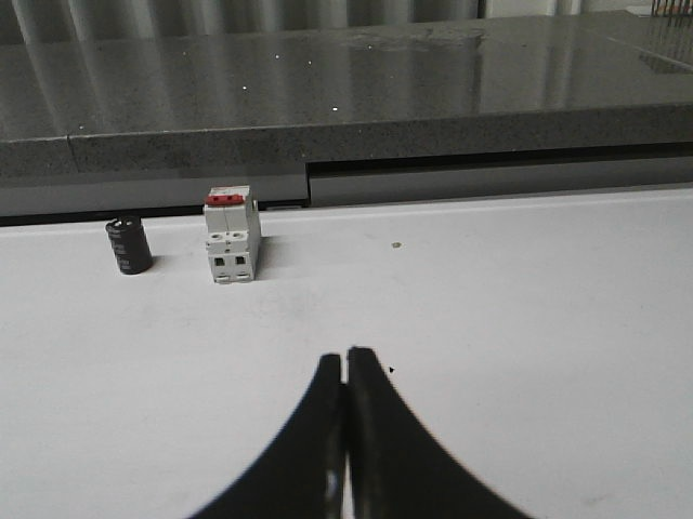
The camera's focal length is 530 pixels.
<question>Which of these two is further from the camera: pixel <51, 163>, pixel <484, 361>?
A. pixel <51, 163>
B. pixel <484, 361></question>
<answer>A</answer>
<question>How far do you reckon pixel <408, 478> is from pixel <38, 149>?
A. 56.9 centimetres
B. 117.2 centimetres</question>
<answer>A</answer>
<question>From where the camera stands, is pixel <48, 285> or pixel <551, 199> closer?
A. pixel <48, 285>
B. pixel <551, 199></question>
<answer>A</answer>
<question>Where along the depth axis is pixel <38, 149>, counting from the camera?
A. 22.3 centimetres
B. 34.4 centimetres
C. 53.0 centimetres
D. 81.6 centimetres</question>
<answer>C</answer>
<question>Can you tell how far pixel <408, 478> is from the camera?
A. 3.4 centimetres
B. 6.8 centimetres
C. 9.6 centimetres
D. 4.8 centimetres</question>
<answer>B</answer>
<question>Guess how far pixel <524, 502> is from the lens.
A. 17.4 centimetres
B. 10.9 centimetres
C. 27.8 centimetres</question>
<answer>C</answer>
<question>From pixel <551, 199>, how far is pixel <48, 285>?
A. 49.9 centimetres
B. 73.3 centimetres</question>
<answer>A</answer>
